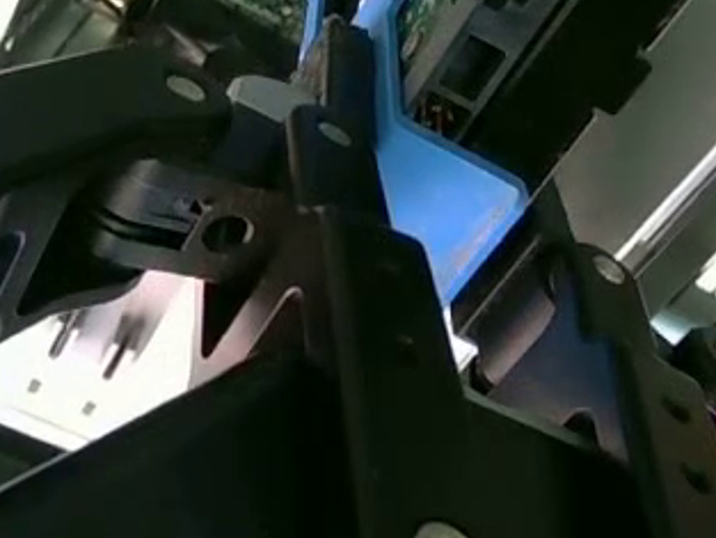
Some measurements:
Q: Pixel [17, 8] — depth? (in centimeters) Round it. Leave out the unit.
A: 30
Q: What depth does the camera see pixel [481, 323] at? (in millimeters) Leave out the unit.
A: 138
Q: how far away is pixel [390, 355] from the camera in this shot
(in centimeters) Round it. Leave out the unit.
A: 8
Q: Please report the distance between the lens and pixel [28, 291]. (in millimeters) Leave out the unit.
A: 101
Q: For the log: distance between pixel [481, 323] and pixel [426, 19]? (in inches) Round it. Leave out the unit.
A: 2
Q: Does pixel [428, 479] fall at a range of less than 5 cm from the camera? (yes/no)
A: no
